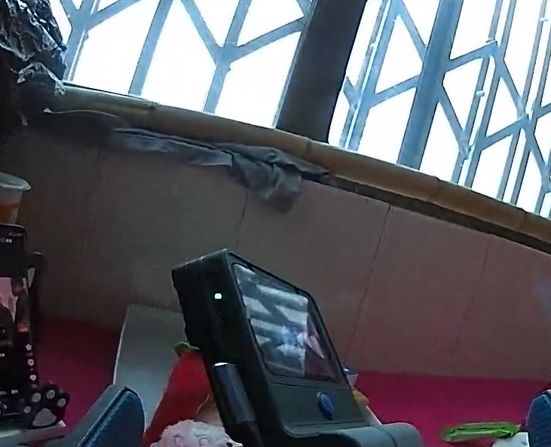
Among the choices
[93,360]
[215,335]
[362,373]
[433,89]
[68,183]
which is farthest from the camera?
[433,89]

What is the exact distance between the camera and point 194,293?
7.18 inches

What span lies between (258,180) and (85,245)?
23.3 centimetres

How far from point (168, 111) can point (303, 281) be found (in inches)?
11.26

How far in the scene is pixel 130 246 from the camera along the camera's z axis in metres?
0.563

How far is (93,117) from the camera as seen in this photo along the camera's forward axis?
0.522 metres

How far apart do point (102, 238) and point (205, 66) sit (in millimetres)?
372

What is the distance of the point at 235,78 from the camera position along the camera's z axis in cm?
78.5

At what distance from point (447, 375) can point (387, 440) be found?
25.46 inches

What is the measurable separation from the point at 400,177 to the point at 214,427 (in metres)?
0.466

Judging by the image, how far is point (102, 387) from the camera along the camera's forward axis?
0.423 metres

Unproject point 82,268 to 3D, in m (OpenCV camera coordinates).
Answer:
(-0.245, 0.052, 0.551)

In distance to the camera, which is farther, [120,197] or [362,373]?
[362,373]

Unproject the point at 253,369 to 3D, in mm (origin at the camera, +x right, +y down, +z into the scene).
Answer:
(-8, 50, 153)

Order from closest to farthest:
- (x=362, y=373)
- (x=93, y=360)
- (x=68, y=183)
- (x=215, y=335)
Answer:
(x=215, y=335) → (x=93, y=360) → (x=68, y=183) → (x=362, y=373)

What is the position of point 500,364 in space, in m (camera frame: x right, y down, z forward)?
(0.404, 0.252, 0.739)

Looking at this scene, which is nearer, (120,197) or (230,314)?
(230,314)

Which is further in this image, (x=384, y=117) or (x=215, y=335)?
(x=384, y=117)

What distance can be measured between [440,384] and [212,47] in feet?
2.228

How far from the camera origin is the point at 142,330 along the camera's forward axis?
0.536 metres

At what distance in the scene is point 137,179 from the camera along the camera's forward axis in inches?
21.79

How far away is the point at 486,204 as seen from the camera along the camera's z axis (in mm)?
722

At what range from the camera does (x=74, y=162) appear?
0.531 metres
